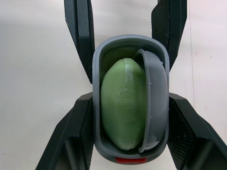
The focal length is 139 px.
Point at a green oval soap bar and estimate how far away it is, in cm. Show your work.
Location: (122, 106)
Edge pixels: (123, 58), (123, 149)
Span in the image = 149 - 58 = 91 px
Actual span ≈ 4.5 cm
Depth = focal length · actual span / span in the image = 139 · 4.5 / 91 = 6.9 cm
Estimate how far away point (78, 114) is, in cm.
6.4
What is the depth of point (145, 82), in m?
0.065
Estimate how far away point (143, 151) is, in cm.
6.8
